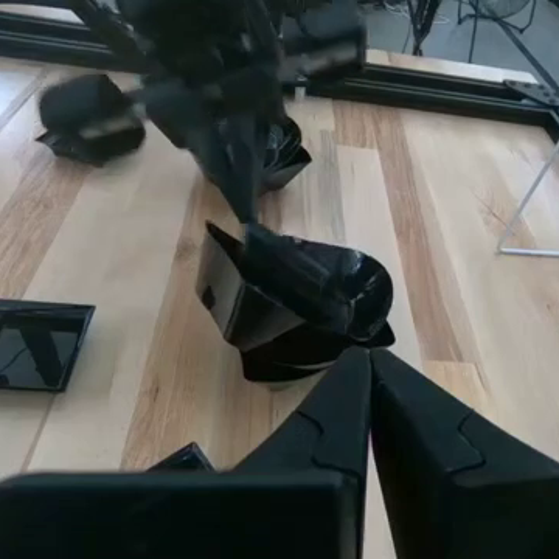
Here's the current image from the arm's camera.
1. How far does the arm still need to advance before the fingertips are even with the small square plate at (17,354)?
15.4 centimeters
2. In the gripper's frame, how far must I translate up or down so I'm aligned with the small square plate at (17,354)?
8.3 centimeters down
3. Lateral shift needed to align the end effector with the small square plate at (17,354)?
18.4 centimeters left
